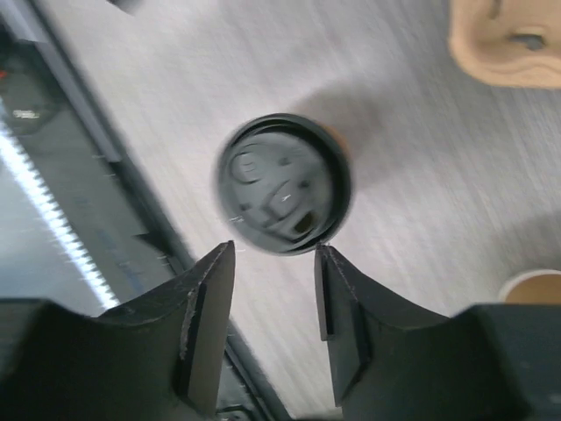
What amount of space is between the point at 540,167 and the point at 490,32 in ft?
0.34

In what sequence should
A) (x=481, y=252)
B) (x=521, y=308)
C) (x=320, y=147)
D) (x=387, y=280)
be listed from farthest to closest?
(x=387, y=280) → (x=481, y=252) → (x=320, y=147) → (x=521, y=308)

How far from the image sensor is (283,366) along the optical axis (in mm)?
395

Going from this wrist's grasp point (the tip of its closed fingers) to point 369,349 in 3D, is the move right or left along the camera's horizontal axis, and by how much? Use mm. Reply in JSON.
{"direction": "right", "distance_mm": 18}

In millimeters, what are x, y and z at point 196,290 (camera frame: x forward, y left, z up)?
(90, 22, -21)

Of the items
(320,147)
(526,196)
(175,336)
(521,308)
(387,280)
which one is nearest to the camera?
(521,308)

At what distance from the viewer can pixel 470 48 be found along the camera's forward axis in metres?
0.20

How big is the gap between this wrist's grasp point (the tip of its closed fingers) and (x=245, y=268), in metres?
0.22

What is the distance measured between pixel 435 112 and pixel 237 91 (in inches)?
6.45

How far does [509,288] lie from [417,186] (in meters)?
0.11

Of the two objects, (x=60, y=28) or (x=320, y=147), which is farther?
(x=60, y=28)

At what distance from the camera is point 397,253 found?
1.005 feet

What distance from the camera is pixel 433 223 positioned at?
287 millimetres

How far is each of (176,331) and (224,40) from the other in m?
0.28

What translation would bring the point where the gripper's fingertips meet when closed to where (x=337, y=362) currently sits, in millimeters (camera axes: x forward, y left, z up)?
(-62, -17, -21)

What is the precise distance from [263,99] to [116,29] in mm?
158

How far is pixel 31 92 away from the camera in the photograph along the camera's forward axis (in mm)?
364

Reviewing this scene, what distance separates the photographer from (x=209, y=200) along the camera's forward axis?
349mm

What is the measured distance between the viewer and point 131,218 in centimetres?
38.9

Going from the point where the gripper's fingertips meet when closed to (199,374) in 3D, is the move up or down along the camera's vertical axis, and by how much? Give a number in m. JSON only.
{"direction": "down", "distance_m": 0.020}

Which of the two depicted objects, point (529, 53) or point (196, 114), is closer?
point (529, 53)

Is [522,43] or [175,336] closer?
[175,336]

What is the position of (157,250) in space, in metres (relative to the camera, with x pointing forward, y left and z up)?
(0.392, 0.143, -0.046)

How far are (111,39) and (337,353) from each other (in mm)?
354

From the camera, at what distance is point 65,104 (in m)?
0.36

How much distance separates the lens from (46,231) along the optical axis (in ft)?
1.44

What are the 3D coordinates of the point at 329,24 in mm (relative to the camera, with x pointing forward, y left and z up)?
(261, -36, 143)
